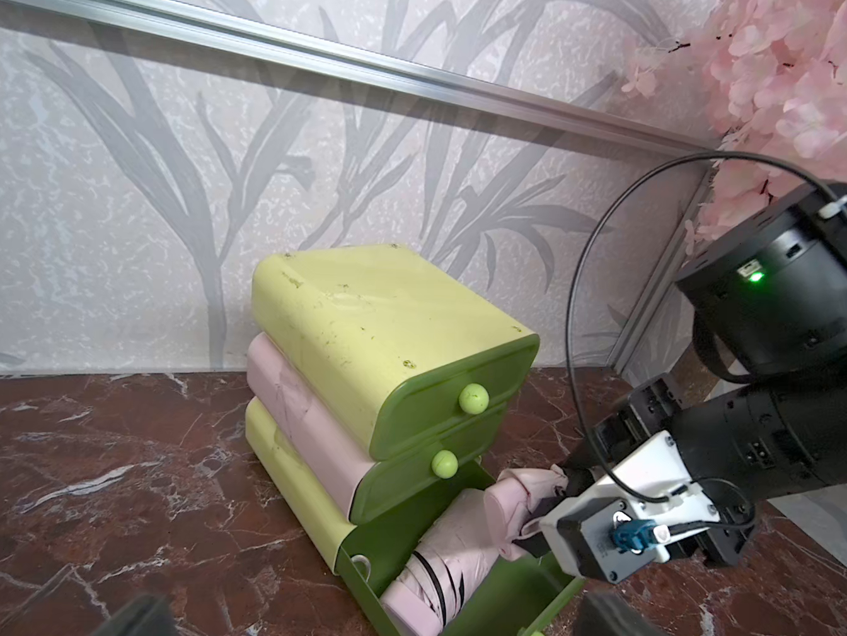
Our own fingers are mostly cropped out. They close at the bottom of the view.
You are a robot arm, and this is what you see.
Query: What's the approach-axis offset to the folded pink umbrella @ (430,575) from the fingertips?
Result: For the fingertips to be even with the folded pink umbrella @ (430,575), the arm must advance 19.8 cm.
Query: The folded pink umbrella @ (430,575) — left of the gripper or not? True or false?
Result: False.
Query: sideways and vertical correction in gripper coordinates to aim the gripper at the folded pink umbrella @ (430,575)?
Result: The alignment correction needed for the folded pink umbrella @ (430,575) in the gripper's own frame is 5.2 cm to the right and 22.9 cm down.
